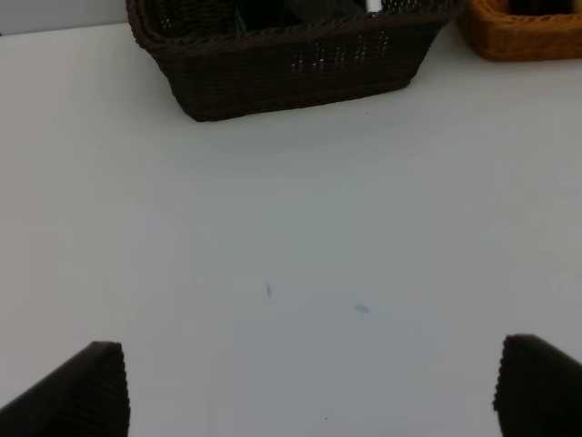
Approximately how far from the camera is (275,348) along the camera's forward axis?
40.3 cm

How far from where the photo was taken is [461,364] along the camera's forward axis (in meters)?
0.401

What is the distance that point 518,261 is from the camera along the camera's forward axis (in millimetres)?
459

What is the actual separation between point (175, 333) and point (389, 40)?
1.054 feet

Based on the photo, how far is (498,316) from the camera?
42.7 centimetres

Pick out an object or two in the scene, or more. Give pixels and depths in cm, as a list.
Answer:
- dark brown basket [291, 68]: 50.8 cm

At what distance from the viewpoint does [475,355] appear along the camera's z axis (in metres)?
0.405

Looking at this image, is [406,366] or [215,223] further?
[215,223]

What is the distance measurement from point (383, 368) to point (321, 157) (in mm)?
212

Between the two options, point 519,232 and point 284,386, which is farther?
point 519,232

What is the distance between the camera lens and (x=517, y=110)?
22.71 inches

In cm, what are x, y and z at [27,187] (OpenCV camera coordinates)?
(-23.3, -3.0, 48.4)

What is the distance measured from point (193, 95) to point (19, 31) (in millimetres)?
263

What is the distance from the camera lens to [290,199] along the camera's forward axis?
0.490 meters

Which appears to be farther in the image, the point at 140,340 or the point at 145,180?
the point at 145,180

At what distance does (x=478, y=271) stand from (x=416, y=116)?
18.8 cm

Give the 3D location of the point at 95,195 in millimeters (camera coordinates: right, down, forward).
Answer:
(-175, -23, 482)

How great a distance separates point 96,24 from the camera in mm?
635
